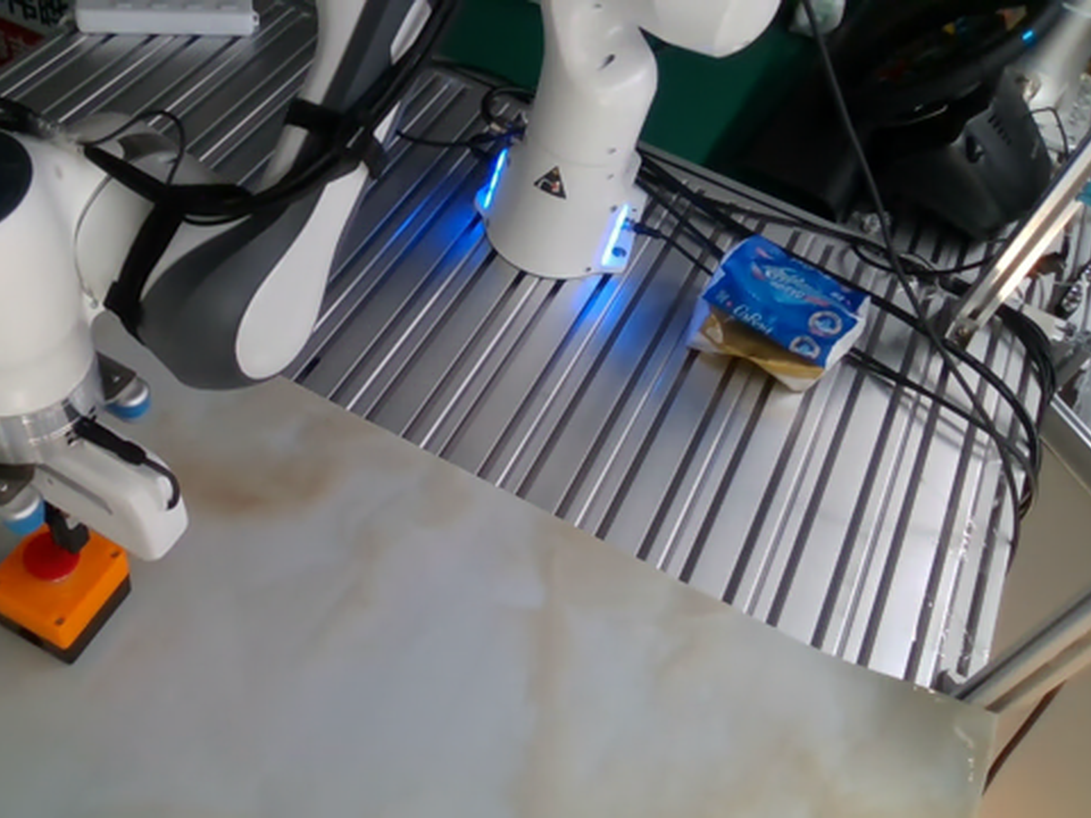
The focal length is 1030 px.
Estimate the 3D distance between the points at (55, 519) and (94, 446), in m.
0.138
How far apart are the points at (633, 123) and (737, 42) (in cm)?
14.8
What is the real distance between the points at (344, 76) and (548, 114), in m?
0.543
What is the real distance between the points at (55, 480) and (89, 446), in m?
0.056
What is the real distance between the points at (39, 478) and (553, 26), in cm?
61.5
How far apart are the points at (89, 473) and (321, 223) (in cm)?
20.8
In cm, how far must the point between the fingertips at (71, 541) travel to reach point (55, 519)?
4.9
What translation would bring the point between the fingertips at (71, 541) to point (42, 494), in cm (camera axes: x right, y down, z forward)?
1.0, -4.3, -9.3
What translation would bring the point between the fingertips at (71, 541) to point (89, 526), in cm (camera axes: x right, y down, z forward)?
4.3, -2.3, -10.0
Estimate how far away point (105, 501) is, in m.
0.603
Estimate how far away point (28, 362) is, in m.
0.526
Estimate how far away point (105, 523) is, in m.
0.631
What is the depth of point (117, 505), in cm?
59.9
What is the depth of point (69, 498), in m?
0.635
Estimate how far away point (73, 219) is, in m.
0.525
